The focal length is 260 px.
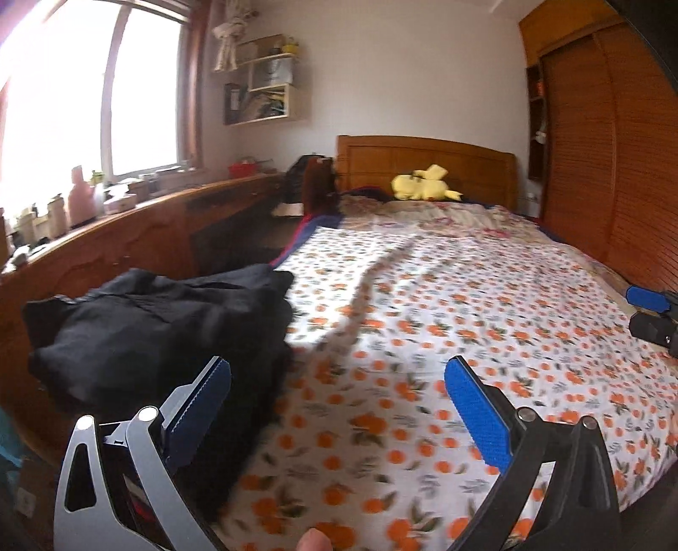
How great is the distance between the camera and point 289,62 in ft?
4.785

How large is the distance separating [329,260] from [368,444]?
0.676 meters

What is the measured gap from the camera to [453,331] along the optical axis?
20.35 inches

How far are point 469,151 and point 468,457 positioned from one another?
2.102m

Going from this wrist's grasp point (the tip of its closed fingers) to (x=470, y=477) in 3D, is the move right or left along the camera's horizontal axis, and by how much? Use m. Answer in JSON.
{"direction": "right", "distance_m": 0.163}

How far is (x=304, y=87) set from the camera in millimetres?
1711

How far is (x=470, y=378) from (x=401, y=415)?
290mm

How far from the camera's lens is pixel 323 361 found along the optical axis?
17.30 inches

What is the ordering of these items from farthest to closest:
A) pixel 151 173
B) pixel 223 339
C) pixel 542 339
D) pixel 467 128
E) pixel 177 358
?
pixel 467 128
pixel 151 173
pixel 542 339
pixel 223 339
pixel 177 358

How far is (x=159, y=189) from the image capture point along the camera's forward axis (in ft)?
3.865

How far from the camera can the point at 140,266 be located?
76.7 centimetres

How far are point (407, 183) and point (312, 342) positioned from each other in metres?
1.550

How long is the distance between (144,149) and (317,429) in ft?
5.762

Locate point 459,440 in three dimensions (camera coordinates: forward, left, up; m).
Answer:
(0.278, -0.165, -0.210)

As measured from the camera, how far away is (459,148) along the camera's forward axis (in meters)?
1.689

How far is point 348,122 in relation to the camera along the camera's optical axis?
1.814 meters

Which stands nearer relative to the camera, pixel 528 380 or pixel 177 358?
pixel 177 358

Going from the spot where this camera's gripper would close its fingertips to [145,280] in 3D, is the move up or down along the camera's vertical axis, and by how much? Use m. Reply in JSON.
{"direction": "up", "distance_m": 0.040}

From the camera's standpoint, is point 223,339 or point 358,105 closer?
point 223,339

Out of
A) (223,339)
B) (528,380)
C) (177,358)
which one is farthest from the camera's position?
(528,380)

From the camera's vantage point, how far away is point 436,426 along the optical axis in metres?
0.307

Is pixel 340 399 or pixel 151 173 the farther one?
pixel 151 173

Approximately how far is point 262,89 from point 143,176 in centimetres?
117.7

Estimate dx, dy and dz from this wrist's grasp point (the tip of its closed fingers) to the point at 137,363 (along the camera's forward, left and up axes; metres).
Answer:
(0.040, 0.175, -0.034)

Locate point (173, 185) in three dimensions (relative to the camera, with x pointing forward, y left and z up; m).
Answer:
(1.294, 1.009, 0.611)

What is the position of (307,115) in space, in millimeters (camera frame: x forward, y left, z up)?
(1828, 245, 1405)

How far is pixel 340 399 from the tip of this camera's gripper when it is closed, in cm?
27.7
